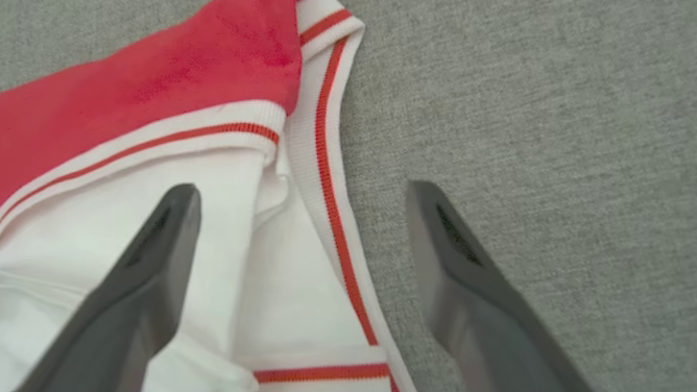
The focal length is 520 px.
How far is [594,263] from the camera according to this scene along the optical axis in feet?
0.48

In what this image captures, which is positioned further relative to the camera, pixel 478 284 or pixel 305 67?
pixel 305 67

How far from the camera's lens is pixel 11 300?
0.15m

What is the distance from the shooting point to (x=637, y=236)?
5.69 inches

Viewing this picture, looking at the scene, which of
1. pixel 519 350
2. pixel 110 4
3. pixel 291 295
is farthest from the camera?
pixel 110 4

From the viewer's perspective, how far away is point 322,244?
0.504 ft

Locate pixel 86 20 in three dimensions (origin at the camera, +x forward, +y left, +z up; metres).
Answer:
(0.195, 0.107, 0.072)

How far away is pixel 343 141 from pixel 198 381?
8.1 centimetres

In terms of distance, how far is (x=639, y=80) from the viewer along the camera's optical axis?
5.90 inches

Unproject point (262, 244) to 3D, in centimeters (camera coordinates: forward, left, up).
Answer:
(15.6, 2.6, -1.5)

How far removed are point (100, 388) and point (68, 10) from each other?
0.619ft

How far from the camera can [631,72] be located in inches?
5.93

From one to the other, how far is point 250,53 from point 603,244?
114 millimetres

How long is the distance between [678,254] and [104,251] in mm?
166

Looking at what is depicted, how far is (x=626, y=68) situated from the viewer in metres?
0.15

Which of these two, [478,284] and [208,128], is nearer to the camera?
[478,284]

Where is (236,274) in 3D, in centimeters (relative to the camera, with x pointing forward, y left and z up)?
(14.6, 3.2, -2.2)

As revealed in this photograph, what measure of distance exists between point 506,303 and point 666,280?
8.3cm

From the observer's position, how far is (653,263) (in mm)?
143

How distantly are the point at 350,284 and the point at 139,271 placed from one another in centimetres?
8.0

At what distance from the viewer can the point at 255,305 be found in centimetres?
15.4

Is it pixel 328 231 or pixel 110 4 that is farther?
pixel 110 4

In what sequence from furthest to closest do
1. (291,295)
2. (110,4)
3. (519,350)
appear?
(110,4)
(291,295)
(519,350)
